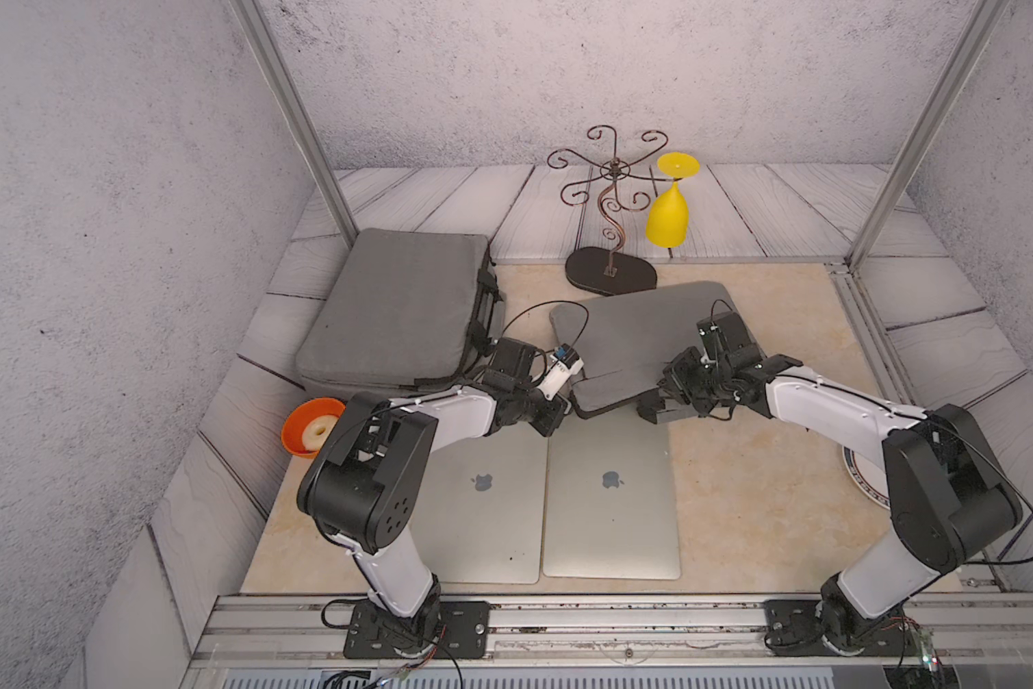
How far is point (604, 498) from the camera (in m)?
0.873
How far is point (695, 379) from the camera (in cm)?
79.9
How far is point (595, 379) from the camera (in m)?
0.943
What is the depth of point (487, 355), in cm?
105.1
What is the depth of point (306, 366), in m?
0.934
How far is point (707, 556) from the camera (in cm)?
81.2
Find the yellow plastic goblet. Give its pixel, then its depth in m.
(667, 211), 0.979 m
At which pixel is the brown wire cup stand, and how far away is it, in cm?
(611, 269), 118.0 cm
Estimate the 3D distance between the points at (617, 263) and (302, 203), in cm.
66.9
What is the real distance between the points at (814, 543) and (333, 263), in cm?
106.0
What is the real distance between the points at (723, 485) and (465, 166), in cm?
79.8
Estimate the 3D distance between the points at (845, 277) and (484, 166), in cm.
87.5
